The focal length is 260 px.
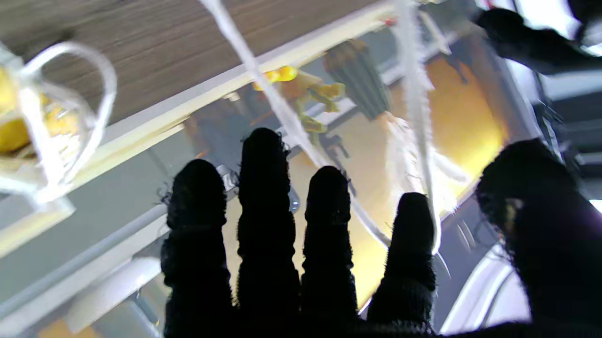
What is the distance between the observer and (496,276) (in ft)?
2.288

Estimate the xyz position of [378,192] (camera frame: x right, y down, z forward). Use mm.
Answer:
(181, 43, 582)

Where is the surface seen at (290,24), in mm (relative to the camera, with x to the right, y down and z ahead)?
(-11, -215, 370)

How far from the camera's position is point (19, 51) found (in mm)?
172

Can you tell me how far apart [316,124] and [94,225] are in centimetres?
42.0

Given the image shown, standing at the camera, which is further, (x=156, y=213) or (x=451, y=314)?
(x=451, y=314)

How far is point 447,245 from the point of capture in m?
0.640

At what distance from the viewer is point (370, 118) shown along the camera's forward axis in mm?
585

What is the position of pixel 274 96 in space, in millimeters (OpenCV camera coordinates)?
(-48, -153, 507)

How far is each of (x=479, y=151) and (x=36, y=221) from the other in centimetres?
96.5

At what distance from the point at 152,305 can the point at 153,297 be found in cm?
1.3

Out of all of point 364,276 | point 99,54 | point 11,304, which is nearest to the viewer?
point 99,54

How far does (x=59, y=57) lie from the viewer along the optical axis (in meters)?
0.200

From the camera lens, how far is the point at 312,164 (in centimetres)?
53.3

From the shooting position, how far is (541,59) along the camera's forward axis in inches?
6.04

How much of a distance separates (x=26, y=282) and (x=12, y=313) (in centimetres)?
4.1

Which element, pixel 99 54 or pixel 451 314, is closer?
pixel 99 54

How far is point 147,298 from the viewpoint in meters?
0.397

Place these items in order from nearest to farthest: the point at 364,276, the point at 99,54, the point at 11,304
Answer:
the point at 99,54
the point at 11,304
the point at 364,276

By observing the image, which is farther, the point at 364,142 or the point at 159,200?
the point at 364,142

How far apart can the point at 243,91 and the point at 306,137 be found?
151mm

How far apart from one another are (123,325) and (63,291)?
96 millimetres

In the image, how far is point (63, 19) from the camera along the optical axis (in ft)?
0.555
